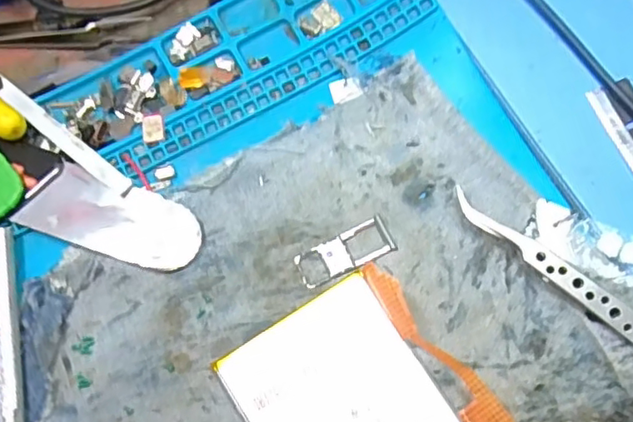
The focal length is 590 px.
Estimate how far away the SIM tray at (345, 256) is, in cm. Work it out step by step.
Edges: (299, 276), (389, 231)
True size: about 3.9 cm
Apparent size = sqrt((389 - 299)^2 + (276 - 231)^2) = 101 px
Distance from the camera = focal length * true size / apparent size = 590 * 3.9 / 101 = 22.8 cm
